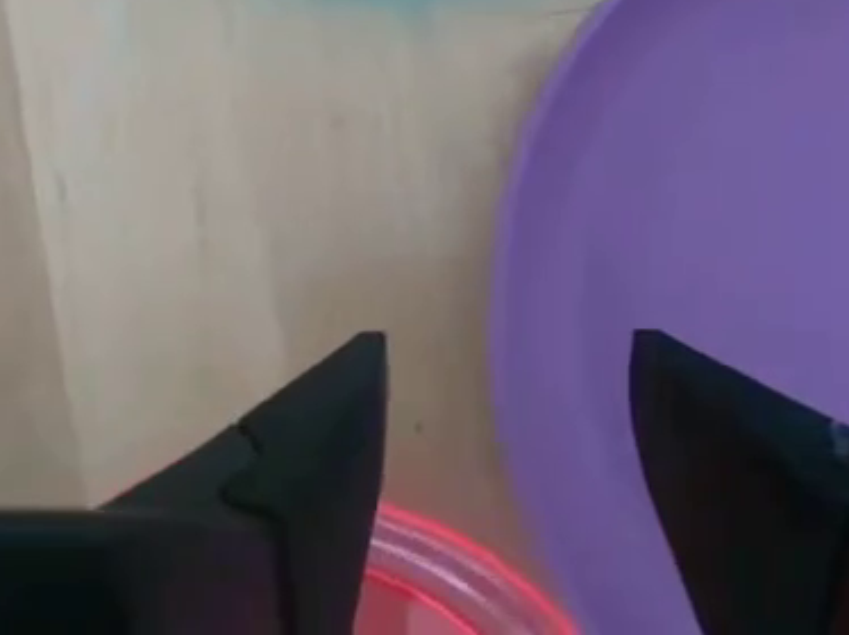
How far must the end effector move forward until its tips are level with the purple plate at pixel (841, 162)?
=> 2.5 inches
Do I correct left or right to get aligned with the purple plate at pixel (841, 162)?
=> Right
